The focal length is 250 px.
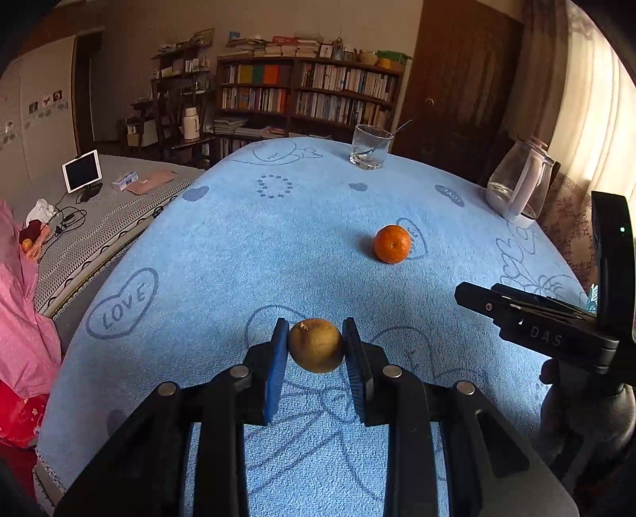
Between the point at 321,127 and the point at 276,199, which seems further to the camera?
the point at 321,127

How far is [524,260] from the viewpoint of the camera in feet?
0.996

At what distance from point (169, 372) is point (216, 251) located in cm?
12.1

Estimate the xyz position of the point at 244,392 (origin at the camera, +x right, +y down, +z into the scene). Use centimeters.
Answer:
(-2.3, 4.2, 6.9)

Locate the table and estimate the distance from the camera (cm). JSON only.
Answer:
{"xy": [247, 247], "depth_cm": 22.9}

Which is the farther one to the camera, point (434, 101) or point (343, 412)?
point (434, 101)

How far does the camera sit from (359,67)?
1.370 meters

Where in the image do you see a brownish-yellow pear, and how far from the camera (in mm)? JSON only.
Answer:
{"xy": [315, 345], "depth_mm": 103}

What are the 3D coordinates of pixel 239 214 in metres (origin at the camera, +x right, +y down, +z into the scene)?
(-0.086, -0.053, 0.261)

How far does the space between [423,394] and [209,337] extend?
145 millimetres

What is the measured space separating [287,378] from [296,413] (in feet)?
0.082

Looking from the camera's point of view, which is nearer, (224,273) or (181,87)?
(224,273)

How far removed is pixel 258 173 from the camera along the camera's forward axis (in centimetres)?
34.1

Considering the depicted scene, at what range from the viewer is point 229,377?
7.1 cm

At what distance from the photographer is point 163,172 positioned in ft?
3.478

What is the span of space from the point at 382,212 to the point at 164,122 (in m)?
2.181

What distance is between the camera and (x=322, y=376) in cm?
15.4

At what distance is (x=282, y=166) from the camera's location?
0.372m

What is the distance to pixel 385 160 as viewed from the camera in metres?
0.487
